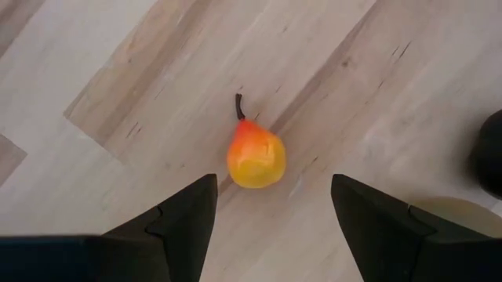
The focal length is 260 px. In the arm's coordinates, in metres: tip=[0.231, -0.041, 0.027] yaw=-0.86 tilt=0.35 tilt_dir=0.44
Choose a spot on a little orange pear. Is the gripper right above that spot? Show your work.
Little orange pear: at (255, 155)
Going straight down, the gripper lands at: (270, 181)
Error right in the picture ≈ -0.008 m
Error up in the picture ≈ 0.014 m
Picture right, in the arm's axes = (cos(yaw), sin(yaw)) = (cos(-0.86), sin(-0.86)) = (0.652, -0.758)
Picture up, in the arm's axes = (-sin(yaw), cos(yaw)) = (0.758, 0.652)
Move = error right · picture right + error up · picture up = -0.008 · (0.652, -0.758) + 0.014 · (0.758, 0.652) = (0.005, 0.015) m
Goal = tip + move = (0.231, -0.041) + (0.005, 0.015) = (0.236, -0.026) m
Distance to move = √(0.005² + 0.015²) = 0.016 m
Lined up (within 0.02 m)? 0.016 < 0.02, so yes
